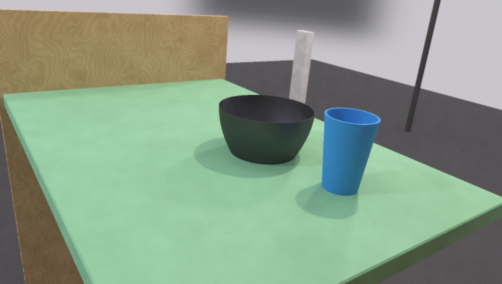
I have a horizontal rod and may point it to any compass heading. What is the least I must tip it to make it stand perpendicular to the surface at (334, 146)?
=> 6°
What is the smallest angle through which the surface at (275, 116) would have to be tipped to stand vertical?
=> 15°
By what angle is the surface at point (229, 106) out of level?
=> 82°
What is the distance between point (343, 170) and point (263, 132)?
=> 13 cm
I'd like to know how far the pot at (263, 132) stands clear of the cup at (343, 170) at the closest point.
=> 5 cm
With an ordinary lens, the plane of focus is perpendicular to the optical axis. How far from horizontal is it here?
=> 69°
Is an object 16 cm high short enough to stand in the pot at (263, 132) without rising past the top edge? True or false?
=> false
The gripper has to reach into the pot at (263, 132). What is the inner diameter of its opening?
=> 16 cm
